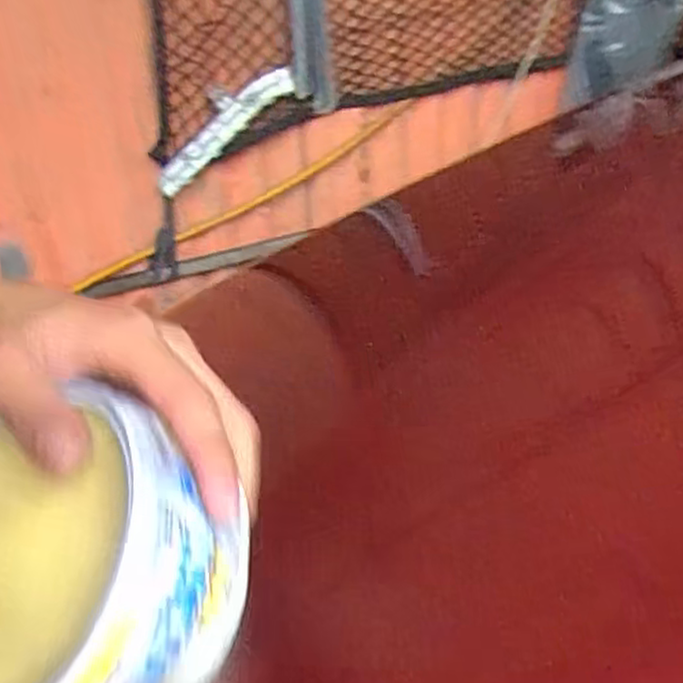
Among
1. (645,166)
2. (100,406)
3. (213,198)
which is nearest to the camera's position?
(100,406)

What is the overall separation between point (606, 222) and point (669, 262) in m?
0.097

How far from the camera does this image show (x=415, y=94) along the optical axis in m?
1.264

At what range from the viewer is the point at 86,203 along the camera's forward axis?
110.3 centimetres

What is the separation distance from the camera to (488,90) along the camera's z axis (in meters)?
1.325

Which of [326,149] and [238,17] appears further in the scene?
[326,149]

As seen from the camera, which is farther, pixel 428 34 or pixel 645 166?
pixel 428 34

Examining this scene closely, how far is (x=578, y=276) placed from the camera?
0.954 m

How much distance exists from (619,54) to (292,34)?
64.3cm

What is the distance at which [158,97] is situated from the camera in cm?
106.0

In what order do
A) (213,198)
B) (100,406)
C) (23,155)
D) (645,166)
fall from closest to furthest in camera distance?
(100,406)
(645,166)
(23,155)
(213,198)

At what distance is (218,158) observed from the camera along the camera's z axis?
3.697 feet

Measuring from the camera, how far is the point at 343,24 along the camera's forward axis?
111.4 cm

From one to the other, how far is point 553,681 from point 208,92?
41.50 inches

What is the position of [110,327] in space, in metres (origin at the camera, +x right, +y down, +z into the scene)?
(-0.088, -0.005, 0.272)

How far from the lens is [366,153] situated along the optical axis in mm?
1257

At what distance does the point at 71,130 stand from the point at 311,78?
1.352ft

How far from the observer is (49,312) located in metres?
0.273

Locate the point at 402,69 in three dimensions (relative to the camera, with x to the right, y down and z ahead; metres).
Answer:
(0.105, -0.466, 1.223)

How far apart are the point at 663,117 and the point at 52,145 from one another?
83.3cm

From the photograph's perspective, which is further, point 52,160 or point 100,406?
point 52,160

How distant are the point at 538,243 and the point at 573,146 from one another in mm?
126

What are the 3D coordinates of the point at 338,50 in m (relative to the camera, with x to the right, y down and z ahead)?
(-0.005, -0.471, 1.155)
